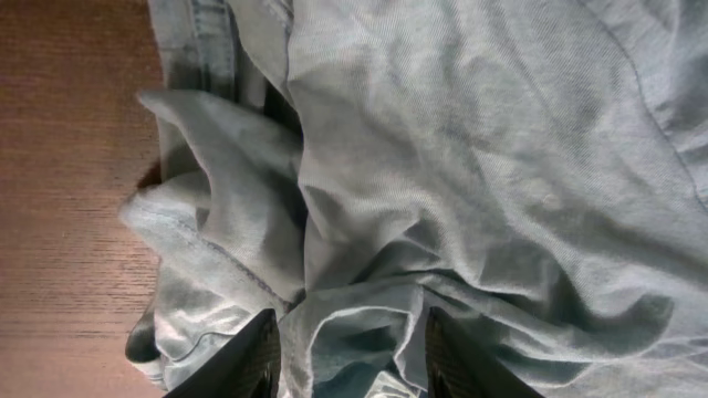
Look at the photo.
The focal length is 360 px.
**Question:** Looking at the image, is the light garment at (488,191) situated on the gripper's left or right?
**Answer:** Right.

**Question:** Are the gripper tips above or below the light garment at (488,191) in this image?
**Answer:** Below.

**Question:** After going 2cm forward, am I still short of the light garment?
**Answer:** Yes.

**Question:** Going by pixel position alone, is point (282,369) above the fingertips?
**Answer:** No.

